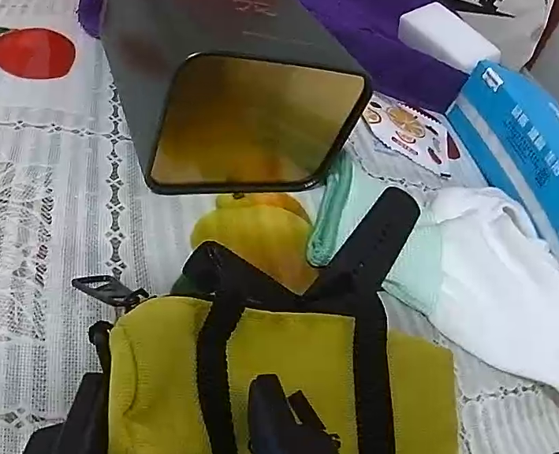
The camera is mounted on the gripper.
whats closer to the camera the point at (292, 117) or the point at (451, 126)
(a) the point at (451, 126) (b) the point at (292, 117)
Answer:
(b) the point at (292, 117)
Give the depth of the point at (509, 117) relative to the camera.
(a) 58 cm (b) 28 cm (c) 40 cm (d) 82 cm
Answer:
(b) 28 cm
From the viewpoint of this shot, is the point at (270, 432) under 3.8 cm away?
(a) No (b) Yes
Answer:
(a) No
